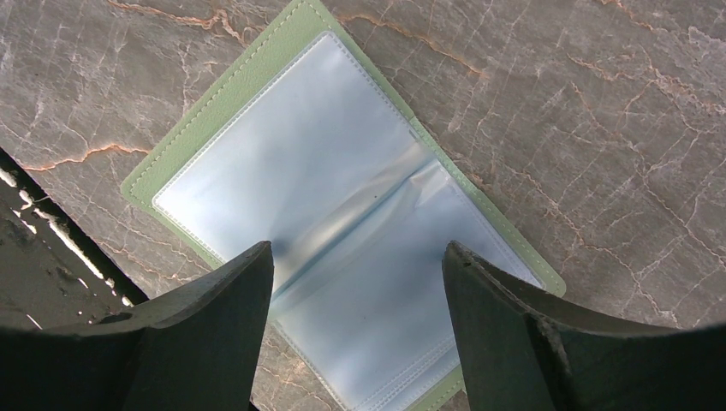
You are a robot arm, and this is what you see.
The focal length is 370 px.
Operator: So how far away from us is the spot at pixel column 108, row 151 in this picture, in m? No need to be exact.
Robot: 0.16 m
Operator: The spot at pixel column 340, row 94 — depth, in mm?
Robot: 153 mm
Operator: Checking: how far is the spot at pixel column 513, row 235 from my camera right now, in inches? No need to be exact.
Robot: 6 in
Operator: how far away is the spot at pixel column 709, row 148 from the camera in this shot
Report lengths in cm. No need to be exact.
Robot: 15 cm
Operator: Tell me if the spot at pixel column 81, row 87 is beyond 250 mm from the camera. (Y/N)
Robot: N
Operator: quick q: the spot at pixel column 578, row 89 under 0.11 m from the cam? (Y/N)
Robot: N
